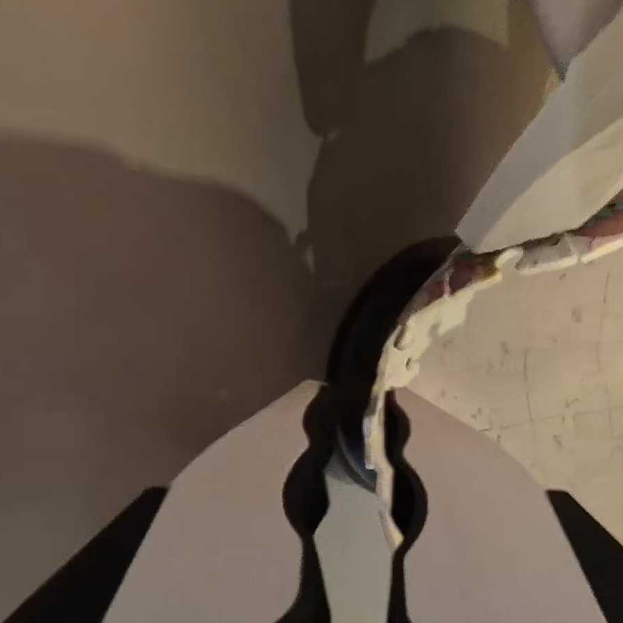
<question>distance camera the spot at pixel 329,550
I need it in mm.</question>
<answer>177 millimeters.</answer>
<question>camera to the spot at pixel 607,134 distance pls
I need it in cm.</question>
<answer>8.6 centimeters.</answer>
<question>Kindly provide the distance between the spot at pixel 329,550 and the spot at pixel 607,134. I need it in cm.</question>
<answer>14.6 centimeters.</answer>
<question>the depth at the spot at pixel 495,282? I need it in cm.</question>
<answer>10.9 centimeters.</answer>
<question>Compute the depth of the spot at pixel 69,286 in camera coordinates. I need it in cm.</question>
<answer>12.9 centimeters.</answer>
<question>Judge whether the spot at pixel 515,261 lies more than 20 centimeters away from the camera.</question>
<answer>No.</answer>
